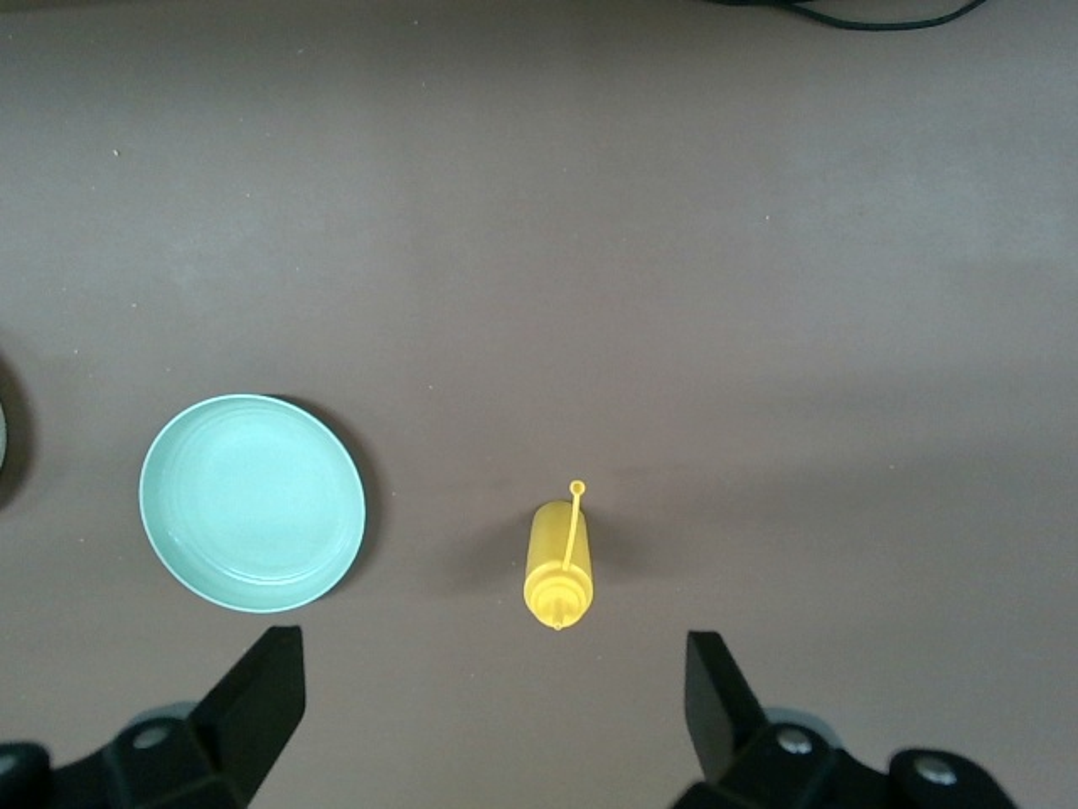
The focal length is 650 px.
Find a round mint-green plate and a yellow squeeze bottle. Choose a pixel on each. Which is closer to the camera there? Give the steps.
Round mint-green plate: pixel (253, 506), depth ~ 58.3 cm
Yellow squeeze bottle: pixel (560, 590), depth ~ 43.9 cm
Comparison: 43.9 < 58.3
Closer to the camera: yellow squeeze bottle
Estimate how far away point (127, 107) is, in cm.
53.1
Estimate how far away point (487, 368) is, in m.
0.56
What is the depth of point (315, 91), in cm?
52.6
